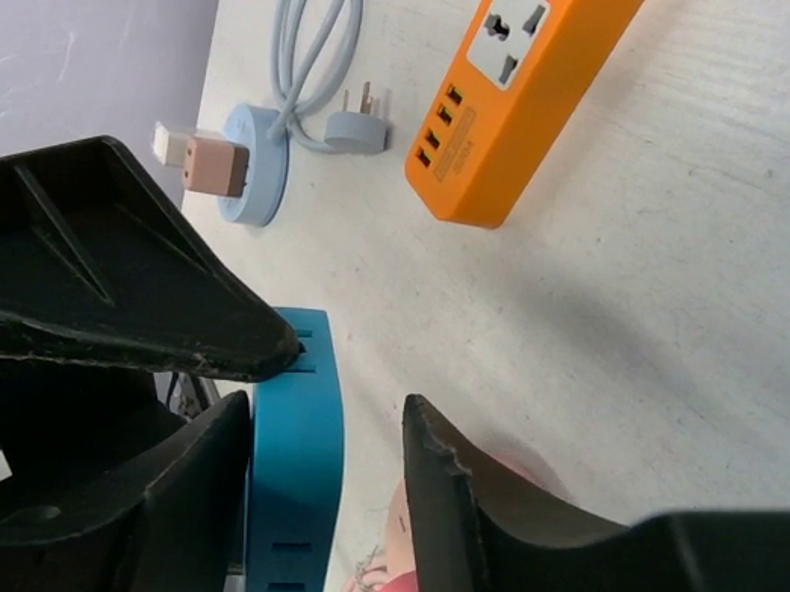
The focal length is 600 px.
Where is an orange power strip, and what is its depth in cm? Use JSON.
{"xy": [548, 26], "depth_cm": 21.5}
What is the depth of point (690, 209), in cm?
20.1
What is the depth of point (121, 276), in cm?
12.7
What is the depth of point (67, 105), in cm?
69.6
